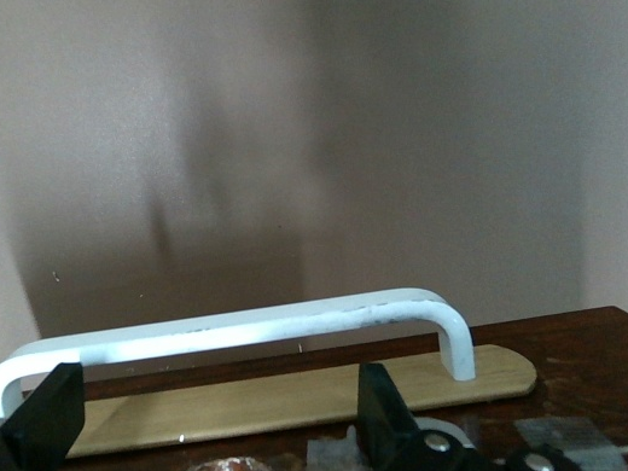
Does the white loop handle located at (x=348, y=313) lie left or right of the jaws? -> Right.
